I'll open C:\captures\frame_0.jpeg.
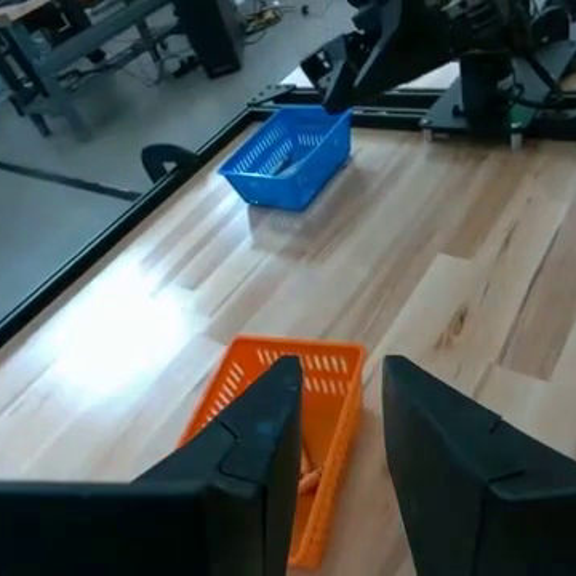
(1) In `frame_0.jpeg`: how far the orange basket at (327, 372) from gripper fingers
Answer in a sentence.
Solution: The gap between the jaw tips and the orange basket at (327, 372) is about 28.7cm.
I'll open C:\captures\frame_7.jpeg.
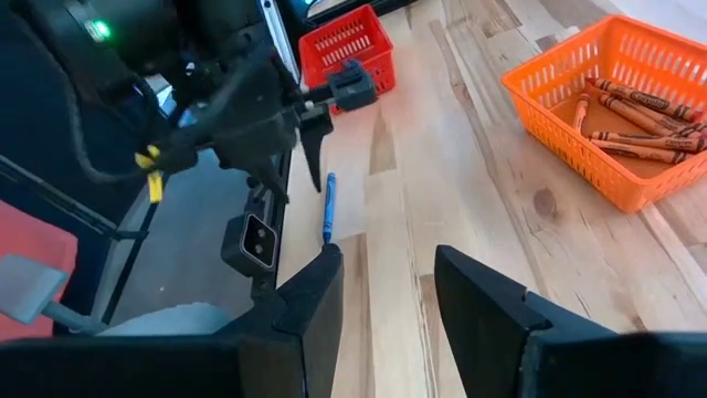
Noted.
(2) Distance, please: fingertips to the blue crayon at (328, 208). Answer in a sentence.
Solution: From the end effector fingertips to the blue crayon at (328, 208) it is 26.4cm.
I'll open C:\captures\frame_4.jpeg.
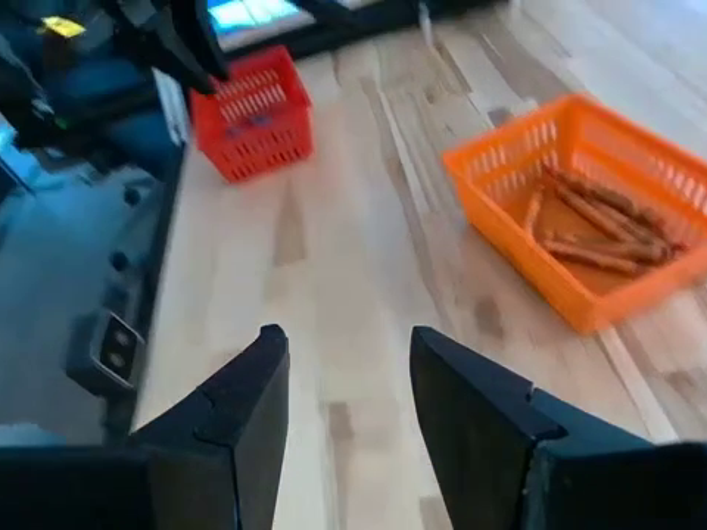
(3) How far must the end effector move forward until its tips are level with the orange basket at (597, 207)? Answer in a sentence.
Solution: Looking down the gripper's axis, the fingertips are behind the orange basket at (597, 207) by 22.4cm.
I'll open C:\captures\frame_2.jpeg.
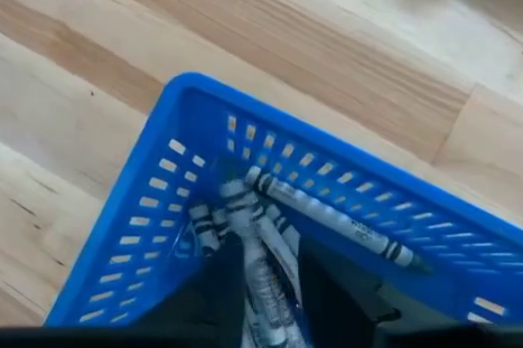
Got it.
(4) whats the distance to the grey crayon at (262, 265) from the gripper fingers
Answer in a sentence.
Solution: The gap between the jaw tips and the grey crayon at (262, 265) is about 4.2cm.
